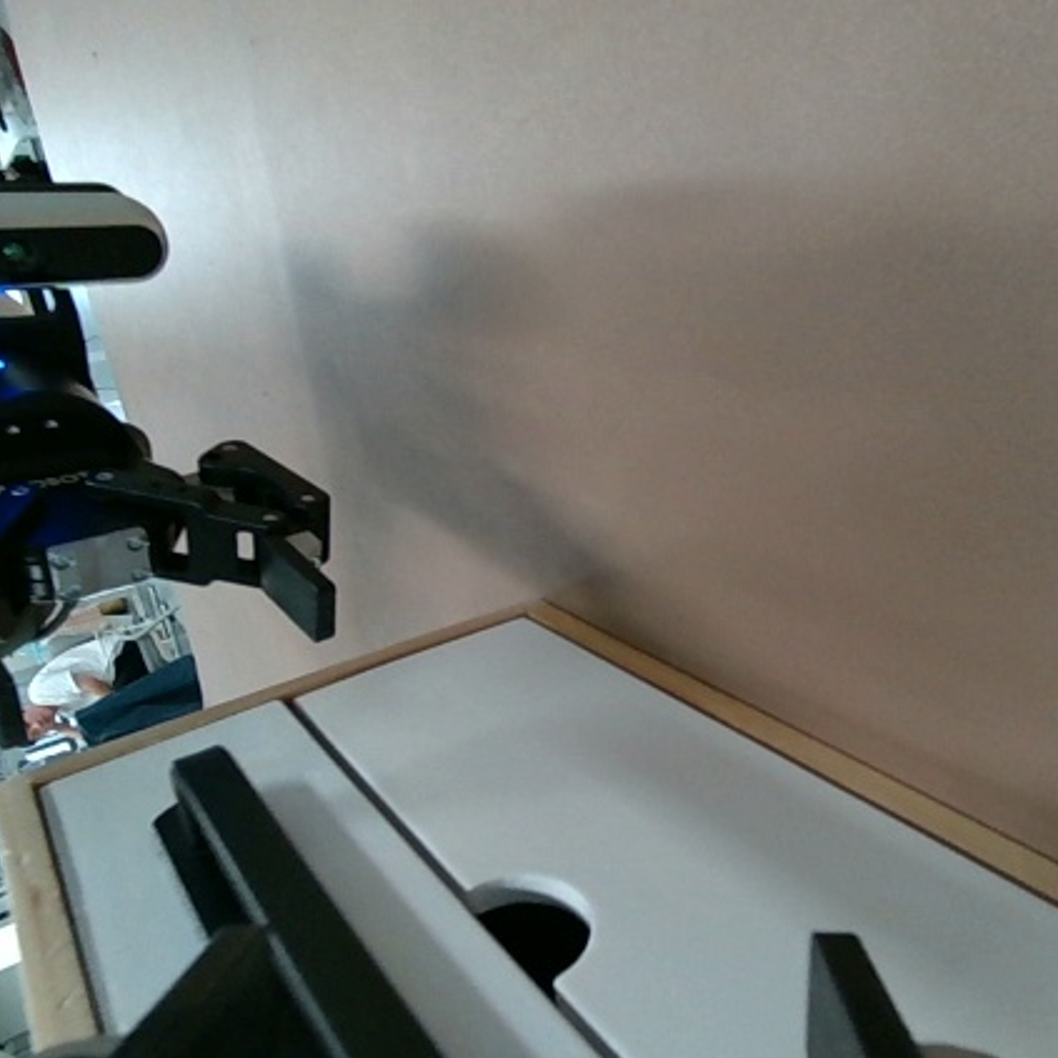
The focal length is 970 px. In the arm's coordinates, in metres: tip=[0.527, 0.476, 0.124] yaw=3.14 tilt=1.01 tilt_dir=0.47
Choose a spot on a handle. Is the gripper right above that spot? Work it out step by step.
Handle: at (318, 964)
Spot straight below the gripper: (547, 956)
Error right in the image ≈ -0.027 m
Error up in the image ≈ -0.006 m
Image right, in the arm's axes = (cos(yaw), sin(yaw)) = (cos(3.14), sin(3.14)) = (-1.000, 0.002)
Image up, in the arm's axes = (-sin(yaw), cos(yaw)) = (-0.002, -1.000)
Move = error right · image right + error up · image up = -0.027 · (-1.000, 0.002) + (-0.006) · (-0.002, -1.000) = (0.027, 0.006) m
Target = tip + move = (0.527, 0.476) + (0.027, 0.006) = (0.554, 0.482) m
Length of the move = √(0.027² + 0.006²) = 0.028 m
Lined up (within 0.02 m)? 0.028 ≥ 0.02, so no
